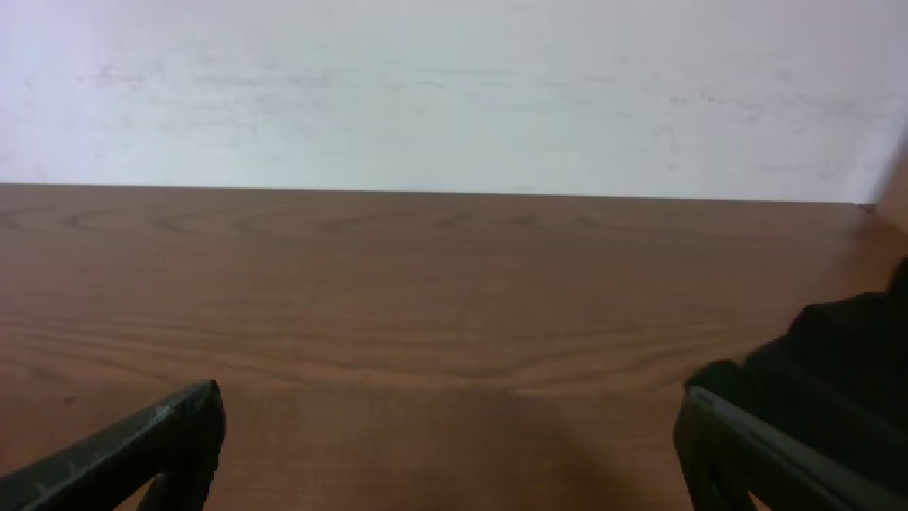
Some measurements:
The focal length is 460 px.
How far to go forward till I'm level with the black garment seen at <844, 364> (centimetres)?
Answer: 19.8 centimetres
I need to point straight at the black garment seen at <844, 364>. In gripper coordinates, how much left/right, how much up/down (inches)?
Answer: 11.2 inches right, then 5.5 inches down
